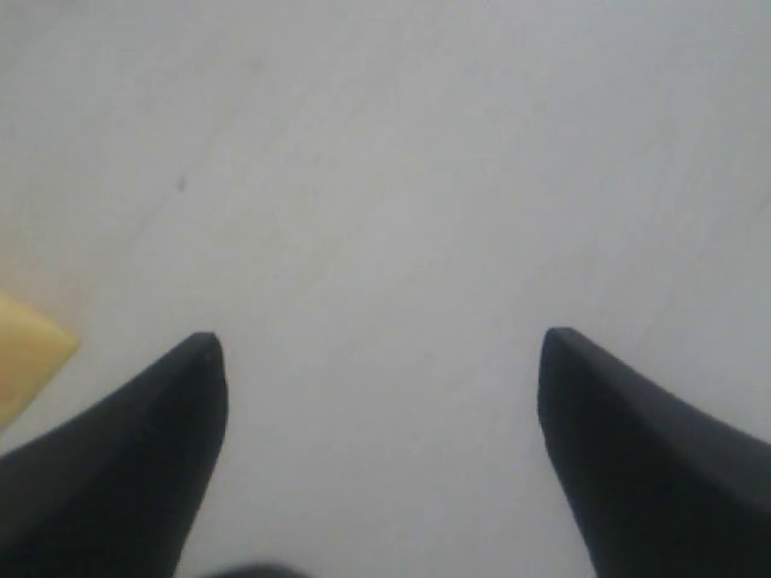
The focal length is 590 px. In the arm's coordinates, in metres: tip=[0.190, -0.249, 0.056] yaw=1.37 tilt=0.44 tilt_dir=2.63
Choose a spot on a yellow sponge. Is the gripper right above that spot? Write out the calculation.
Yellow sponge: at (25, 351)
Where the gripper would land: (355, 373)
Gap right in the image ≈ -0.095 m
Gap up in the image ≈ 0.009 m
Image right, in the arm's axes = (cos(yaw), sin(yaw)) = (cos(1.37), sin(1.37)) = (0.199, 0.980)
Image up, in the arm's axes = (-sin(yaw), cos(yaw)) = (-0.980, 0.199)
Move = gap right · image right + gap up · image up = -0.095 · (0.199, 0.980) + 0.009 · (-0.980, 0.199) = (-0.028, -0.091) m
New position = tip + move = (0.190, -0.249) + (-0.028, -0.091) = (0.162, -0.340) m
Length of the move = √((-0.028)² + (-0.091)²) = 0.095 m
Lined up (within 0.02 m)? 0.095 ≥ 0.02, so no
